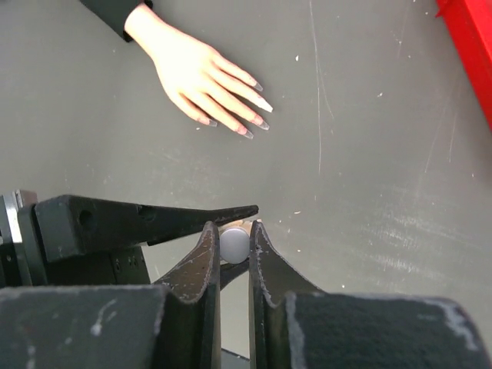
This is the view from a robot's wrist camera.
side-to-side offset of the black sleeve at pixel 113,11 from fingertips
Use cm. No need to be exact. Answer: 17 cm left
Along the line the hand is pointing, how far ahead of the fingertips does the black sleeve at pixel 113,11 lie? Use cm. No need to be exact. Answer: 35 cm
